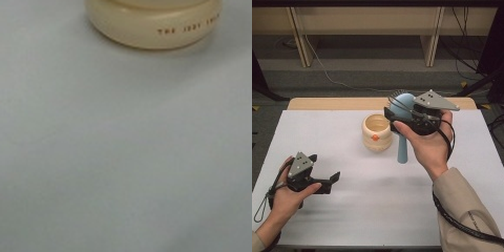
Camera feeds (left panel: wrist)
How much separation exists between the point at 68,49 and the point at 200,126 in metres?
0.114

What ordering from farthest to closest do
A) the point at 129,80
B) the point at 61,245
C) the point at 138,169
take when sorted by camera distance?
the point at 129,80, the point at 138,169, the point at 61,245

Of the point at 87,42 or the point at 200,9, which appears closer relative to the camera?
the point at 200,9

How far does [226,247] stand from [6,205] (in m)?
0.106

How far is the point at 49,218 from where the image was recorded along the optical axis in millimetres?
182

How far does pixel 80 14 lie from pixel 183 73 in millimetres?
108

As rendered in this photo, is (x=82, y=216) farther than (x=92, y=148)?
No

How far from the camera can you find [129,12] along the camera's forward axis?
0.823ft

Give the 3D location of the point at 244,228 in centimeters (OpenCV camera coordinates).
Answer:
(5.5, 4.8, 18.1)

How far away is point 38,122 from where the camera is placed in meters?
0.224

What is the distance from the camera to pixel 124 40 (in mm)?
266

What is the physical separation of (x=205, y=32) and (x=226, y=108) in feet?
0.213

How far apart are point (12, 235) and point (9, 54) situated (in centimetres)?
14.2

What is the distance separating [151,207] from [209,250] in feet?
0.107

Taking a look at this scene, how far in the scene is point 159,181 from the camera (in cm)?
19.8

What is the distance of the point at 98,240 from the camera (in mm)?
175

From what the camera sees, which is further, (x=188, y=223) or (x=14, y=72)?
(x=14, y=72)

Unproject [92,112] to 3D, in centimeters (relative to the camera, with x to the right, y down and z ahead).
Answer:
(-2.0, -0.9, 23.1)

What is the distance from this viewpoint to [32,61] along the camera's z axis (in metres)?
0.264

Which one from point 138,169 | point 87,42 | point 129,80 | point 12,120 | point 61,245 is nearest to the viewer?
point 61,245

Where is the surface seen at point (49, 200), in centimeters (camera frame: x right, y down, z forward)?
(-3.8, 3.7, 18.9)

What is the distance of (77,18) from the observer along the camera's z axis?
30.3 cm

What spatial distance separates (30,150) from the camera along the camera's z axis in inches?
8.27
